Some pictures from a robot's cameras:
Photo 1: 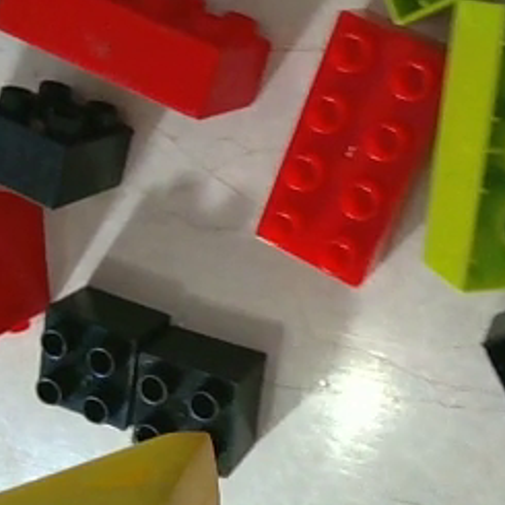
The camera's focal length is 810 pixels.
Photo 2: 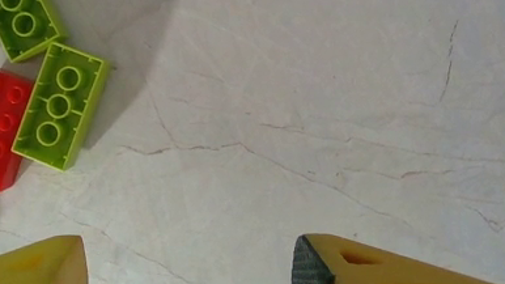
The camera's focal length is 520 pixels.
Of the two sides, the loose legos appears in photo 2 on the left.
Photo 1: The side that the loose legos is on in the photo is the right.
